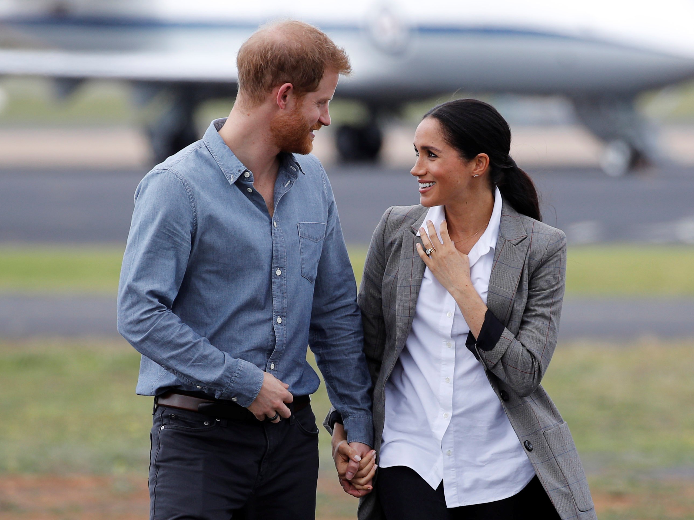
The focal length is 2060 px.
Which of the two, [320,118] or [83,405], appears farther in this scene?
[83,405]

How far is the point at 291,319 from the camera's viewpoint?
5.22m

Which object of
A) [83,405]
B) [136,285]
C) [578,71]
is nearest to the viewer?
[136,285]

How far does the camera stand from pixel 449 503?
204 inches

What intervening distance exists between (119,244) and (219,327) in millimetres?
24417

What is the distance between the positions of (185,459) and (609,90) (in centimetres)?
4151

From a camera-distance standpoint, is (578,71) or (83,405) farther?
(578,71)

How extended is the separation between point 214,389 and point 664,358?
1128 cm

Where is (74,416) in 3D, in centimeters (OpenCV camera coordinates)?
(-167, 96, 1260)

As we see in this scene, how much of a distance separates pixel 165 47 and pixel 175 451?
46576mm

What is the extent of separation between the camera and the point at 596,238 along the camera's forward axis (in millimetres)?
29749

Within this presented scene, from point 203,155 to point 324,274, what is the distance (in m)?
0.63

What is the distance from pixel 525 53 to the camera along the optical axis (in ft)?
143

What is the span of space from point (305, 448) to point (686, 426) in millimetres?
7165

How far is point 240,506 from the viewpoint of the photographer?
510 cm

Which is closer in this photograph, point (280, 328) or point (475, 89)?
point (280, 328)

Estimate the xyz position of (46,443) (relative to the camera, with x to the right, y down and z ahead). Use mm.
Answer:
(-1644, 1006, 11267)

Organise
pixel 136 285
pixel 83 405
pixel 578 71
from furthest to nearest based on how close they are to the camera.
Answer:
1. pixel 578 71
2. pixel 83 405
3. pixel 136 285

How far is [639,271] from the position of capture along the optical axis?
2428 cm

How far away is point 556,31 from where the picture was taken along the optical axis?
42.8 meters

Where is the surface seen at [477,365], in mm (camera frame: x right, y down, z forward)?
(334, 271, 5269)

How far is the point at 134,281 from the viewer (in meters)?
4.77

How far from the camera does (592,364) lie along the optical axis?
50.3 ft
